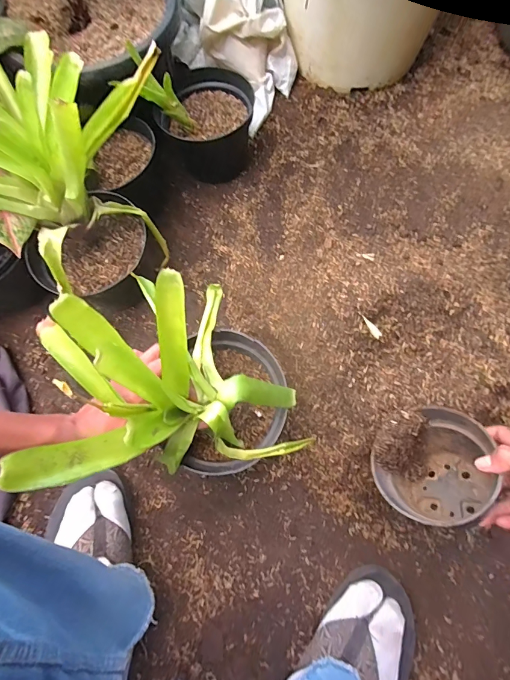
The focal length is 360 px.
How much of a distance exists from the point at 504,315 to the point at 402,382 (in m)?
0.192

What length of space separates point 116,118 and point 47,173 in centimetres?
10.9

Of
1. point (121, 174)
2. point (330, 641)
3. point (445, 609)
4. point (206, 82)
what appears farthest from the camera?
point (206, 82)

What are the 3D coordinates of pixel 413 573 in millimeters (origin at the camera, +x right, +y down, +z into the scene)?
(218, 318, 509)

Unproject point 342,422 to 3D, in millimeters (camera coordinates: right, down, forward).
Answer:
(123, 114, 508)

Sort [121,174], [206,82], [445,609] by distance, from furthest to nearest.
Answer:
[206,82], [121,174], [445,609]

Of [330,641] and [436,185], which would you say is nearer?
[330,641]

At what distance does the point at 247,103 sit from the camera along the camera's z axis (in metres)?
0.617

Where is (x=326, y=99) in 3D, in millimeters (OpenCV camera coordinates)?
(152, -516, 750)

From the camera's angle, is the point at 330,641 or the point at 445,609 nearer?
the point at 330,641

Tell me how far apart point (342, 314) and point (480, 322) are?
0.640 feet

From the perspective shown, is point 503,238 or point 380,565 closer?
point 380,565

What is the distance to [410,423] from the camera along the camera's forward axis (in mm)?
429

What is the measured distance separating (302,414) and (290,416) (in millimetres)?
21

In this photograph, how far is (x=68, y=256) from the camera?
545mm

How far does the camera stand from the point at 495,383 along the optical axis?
0.500 m

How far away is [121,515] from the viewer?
19.69 inches

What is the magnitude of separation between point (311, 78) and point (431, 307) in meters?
0.588

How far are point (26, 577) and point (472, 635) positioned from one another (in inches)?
21.20

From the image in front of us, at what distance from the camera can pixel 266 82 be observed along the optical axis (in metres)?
0.723

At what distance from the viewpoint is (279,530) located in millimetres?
529

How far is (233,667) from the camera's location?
47.9 centimetres

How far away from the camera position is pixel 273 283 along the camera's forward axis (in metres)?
0.610
